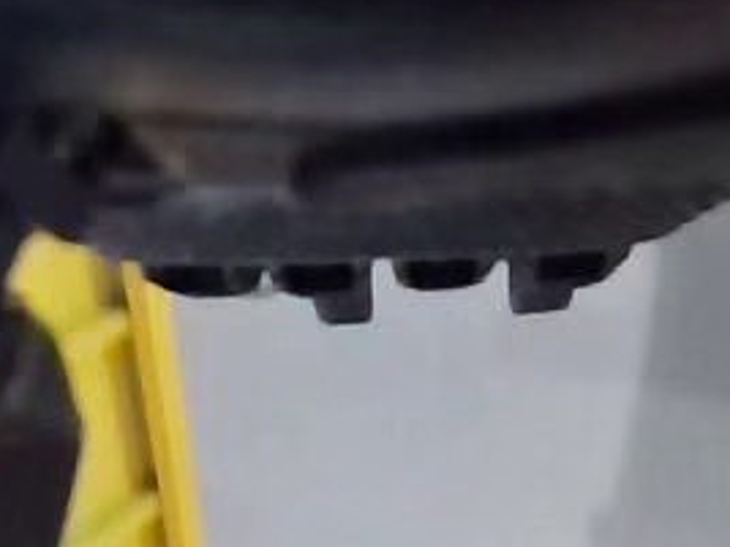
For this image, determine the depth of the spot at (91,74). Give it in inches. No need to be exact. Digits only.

2

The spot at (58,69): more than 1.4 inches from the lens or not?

yes

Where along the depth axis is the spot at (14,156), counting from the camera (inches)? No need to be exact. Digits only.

2

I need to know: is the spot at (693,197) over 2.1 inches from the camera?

yes

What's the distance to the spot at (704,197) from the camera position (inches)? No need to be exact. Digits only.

3

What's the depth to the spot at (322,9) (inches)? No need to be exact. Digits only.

2

